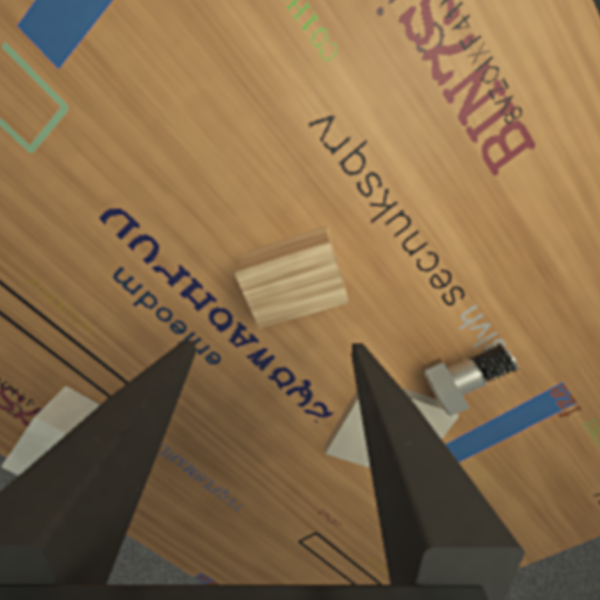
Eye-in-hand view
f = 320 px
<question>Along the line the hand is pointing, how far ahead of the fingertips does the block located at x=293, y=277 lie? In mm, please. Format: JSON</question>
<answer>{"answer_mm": 41}</answer>
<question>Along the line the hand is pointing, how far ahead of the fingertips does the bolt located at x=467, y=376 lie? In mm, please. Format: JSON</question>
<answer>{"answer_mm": 50}</answer>
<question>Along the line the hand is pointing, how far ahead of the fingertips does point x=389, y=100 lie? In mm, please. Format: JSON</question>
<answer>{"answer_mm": 75}</answer>
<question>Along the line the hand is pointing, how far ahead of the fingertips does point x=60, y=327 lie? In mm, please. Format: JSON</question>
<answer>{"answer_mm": 81}</answer>
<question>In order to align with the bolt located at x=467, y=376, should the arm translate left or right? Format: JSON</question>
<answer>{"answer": "right"}</answer>
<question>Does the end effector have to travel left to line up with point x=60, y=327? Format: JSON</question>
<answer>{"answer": true}</answer>
